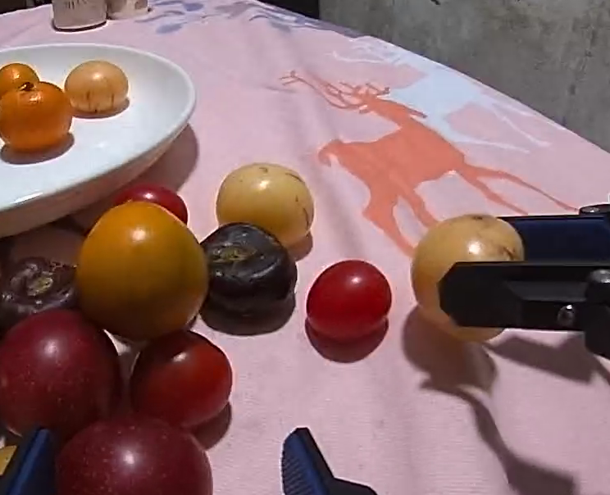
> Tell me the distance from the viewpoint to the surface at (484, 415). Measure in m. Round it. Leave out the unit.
0.16
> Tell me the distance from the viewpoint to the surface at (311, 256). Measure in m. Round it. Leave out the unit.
0.22
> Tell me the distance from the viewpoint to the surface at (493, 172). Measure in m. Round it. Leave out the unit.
0.32
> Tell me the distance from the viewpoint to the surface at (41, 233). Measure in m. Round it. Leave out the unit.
0.21
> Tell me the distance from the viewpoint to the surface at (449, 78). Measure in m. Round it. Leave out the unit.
0.46
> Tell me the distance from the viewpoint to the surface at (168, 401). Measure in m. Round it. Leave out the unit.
0.13
